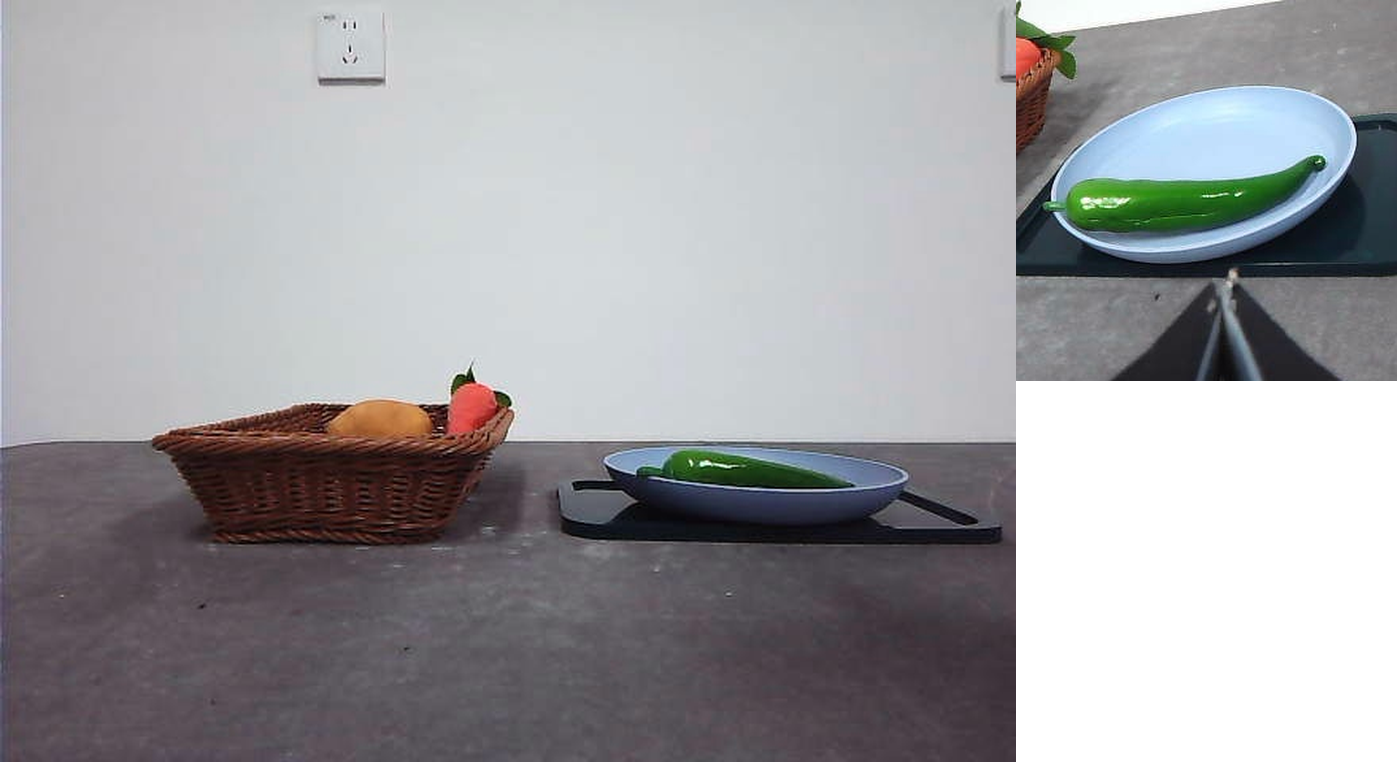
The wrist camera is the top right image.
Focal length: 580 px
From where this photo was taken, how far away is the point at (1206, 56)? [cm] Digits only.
62
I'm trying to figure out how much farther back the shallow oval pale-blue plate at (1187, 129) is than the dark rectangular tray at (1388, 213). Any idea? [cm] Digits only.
12
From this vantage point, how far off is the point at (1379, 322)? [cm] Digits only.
28
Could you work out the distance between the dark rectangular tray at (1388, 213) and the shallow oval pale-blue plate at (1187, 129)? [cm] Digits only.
18
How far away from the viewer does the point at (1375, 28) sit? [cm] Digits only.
58
